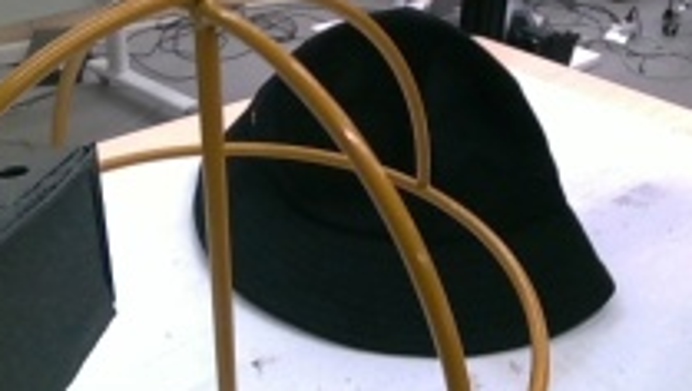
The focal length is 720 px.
Operator: How far would I have to move to get from the stand @ (220, 246) to point (375, 366) in a straight line? I need it in m. Answer in a sentence.
Robot: That's roughly 0.255 m.
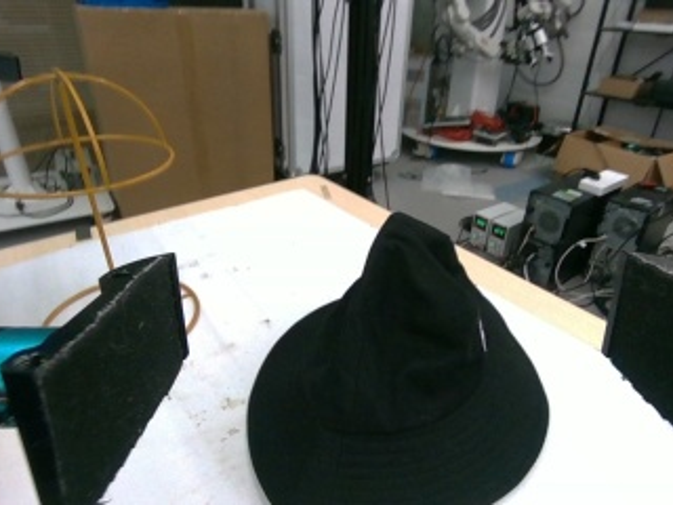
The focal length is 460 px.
Operator: How far would I have to move to get from point (200, 434) to the hat @ (404, 400) in a straight line? I need it in m. Answer in a sentence.
Robot: That's roughly 0.171 m.
